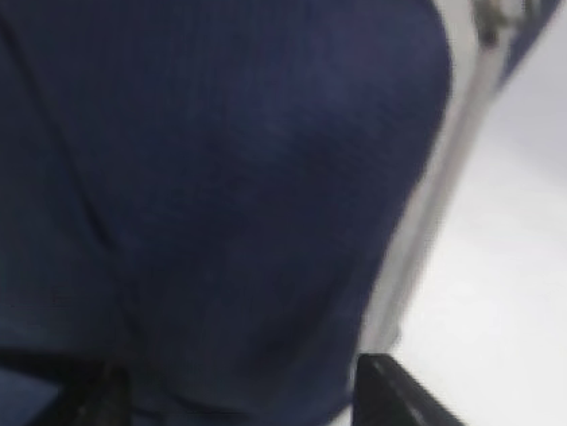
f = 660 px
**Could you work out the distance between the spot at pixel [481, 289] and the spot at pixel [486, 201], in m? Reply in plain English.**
That's roughly 0.051m.

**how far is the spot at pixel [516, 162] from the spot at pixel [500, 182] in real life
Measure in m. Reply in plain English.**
That's roughly 0.019m.

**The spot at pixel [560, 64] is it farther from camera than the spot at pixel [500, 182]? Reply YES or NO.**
YES.

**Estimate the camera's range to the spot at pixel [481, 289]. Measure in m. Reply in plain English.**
0.324m or so.

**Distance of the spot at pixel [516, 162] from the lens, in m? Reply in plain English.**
The spot at pixel [516, 162] sits about 0.370m away.

